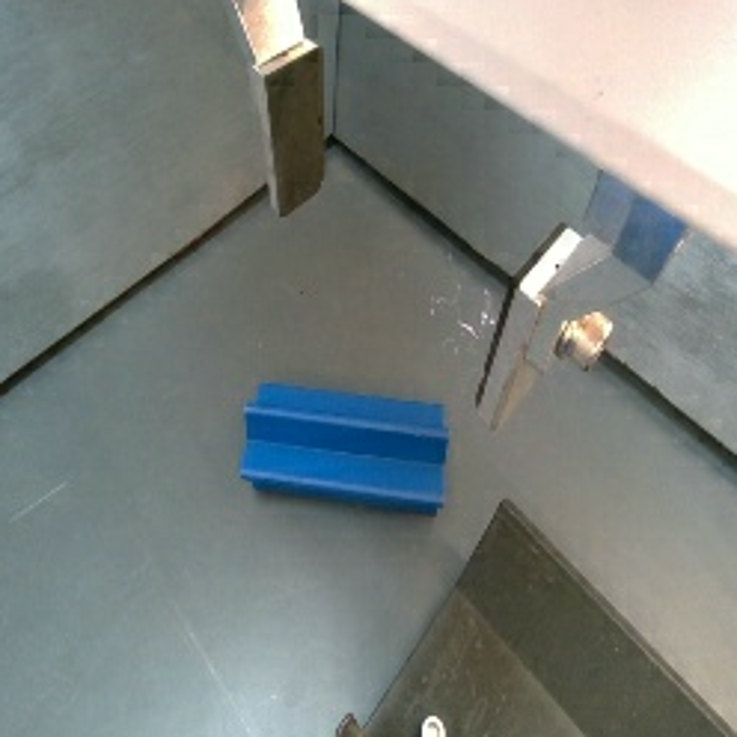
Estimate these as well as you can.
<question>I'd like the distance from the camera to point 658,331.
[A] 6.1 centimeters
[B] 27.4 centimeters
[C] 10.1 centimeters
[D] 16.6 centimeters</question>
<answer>B</answer>
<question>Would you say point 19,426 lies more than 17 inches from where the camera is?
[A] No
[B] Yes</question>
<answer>A</answer>
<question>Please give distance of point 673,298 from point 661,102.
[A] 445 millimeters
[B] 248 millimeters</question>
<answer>B</answer>
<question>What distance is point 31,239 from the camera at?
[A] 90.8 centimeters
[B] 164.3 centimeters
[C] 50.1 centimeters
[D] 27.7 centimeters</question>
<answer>D</answer>
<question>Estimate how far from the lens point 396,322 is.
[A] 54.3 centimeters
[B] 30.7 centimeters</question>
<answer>B</answer>
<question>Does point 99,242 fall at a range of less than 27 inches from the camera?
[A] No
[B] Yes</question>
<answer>B</answer>
